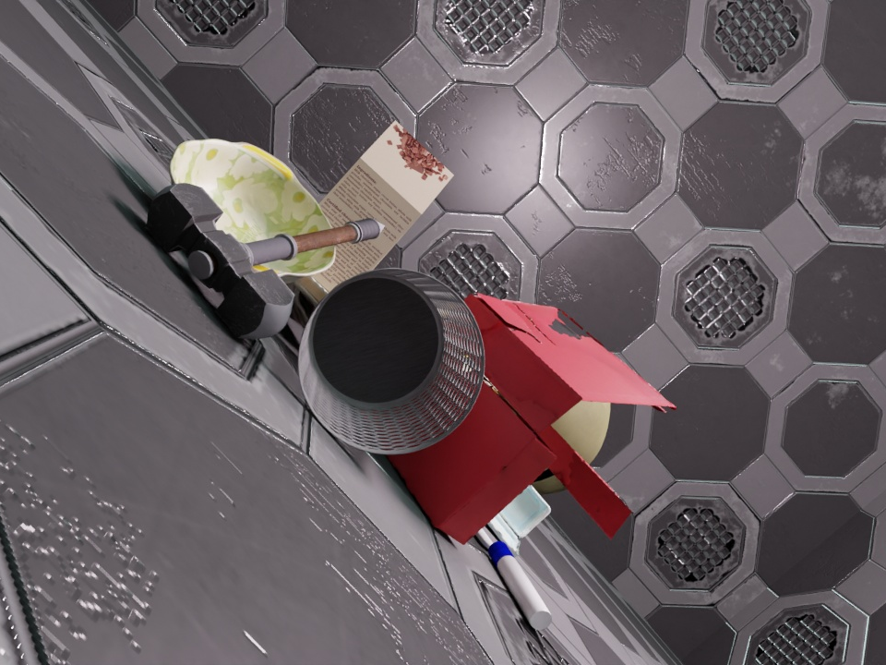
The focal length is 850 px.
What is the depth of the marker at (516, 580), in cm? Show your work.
Edge pixels: (492, 543), (546, 628)
Physical span across the view ≈ 10.7 cm
Span in the image = √((546 − 492)² + (628 − 543)²) = 101 px
Depth = focal length × physical span ÷ span in the image = 850 × 10.7 ÷ 101 = 90.0 cm
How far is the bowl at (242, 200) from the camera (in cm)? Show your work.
Edge pixels: (188, 140), (321, 272)
Physical span across the view ≈ 19.0 cm
Span in the image = √((321 − 188)² + (272 − 140)²) = 187 px
Depth = focal length × physical span ÷ span in the image = 850 × 19.0 ÷ 187 = 86.4 cm
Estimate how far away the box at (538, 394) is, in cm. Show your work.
Edge pixels: (569, 315), (460, 542)
Physical span across the view ≈ 26.2 cm
Span in the image = √((569 − 460)² + (542 − 315)²) = 252 px
Depth = focal length × physical span ÷ span in the image = 850 × 26.2 ÷ 252 = 88.4 cm
